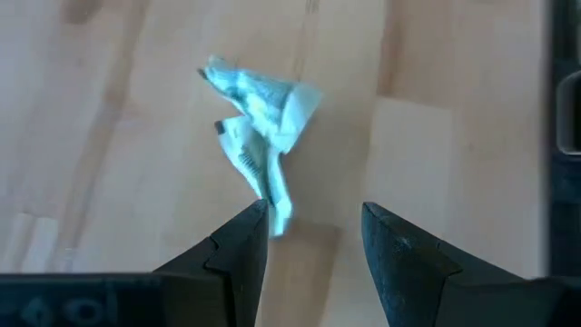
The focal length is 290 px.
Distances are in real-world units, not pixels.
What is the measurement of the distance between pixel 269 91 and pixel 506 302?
0.370 feet

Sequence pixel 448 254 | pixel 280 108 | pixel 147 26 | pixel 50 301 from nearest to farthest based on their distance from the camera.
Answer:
1. pixel 50 301
2. pixel 448 254
3. pixel 280 108
4. pixel 147 26

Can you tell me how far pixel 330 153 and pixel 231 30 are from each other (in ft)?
0.274

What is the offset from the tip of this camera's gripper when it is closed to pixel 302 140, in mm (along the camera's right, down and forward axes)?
(-5, -32, 38)

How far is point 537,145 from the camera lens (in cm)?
15.9

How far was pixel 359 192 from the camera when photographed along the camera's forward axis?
0.477ft

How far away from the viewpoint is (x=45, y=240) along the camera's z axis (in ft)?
0.425

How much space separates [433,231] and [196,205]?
116 millimetres

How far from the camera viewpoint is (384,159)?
0.149 m

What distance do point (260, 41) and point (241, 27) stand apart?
1.3 cm

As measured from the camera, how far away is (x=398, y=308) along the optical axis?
8.2 cm

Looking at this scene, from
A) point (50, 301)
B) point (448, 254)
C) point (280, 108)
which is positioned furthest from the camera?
point (280, 108)

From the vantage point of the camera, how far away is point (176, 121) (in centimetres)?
14.4

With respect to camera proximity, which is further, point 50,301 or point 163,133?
point 163,133

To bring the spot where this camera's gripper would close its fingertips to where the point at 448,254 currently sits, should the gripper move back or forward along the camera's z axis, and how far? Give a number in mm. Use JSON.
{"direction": "back", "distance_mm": 41}

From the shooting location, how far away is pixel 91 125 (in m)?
0.140

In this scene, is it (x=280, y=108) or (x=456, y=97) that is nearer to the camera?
(x=280, y=108)

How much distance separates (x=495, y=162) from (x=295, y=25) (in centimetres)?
12.9

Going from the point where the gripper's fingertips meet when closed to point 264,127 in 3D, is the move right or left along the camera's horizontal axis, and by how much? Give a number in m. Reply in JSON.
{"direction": "left", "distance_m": 0.023}

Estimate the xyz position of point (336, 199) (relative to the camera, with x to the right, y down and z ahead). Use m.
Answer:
(0.021, 0.016, 0.144)

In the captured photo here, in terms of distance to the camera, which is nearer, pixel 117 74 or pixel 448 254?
pixel 448 254

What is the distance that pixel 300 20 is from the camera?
160 millimetres

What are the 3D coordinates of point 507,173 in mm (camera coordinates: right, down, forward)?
(114, 4, 154)

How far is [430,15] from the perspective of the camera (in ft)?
0.550

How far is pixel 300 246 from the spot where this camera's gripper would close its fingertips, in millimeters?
35

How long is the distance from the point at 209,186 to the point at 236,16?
92mm

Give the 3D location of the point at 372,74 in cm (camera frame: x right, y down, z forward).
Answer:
(4.3, -4.9, 15.8)
